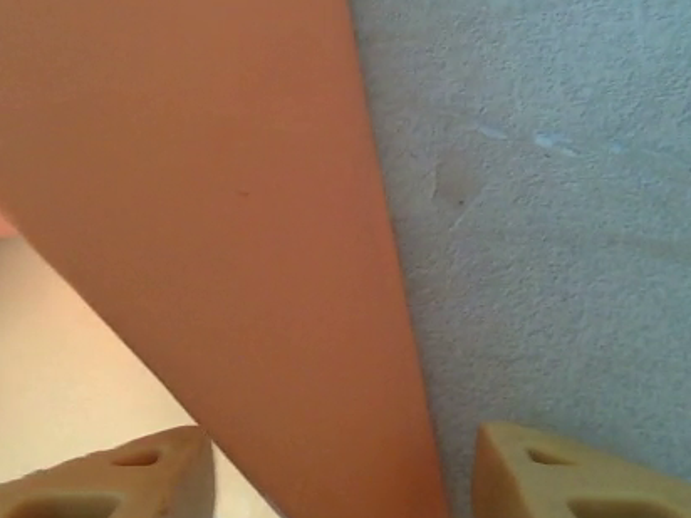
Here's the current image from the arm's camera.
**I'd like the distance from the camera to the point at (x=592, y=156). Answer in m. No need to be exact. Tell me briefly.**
Around 0.09 meters.

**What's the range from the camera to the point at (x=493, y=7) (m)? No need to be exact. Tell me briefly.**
Estimated at 0.09 meters.

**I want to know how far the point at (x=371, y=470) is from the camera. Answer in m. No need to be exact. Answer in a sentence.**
Its depth is about 0.08 meters.

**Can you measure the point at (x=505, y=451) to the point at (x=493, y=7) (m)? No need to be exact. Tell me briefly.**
About 0.06 meters, straight-line.

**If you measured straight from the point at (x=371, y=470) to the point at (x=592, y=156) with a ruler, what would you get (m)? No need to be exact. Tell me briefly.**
About 0.05 meters.

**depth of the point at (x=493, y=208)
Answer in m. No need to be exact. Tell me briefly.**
Depth: 0.09 meters.

